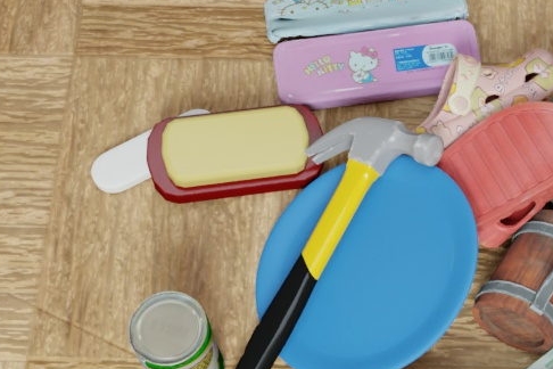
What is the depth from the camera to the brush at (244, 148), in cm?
101.7
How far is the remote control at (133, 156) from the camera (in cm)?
104.3
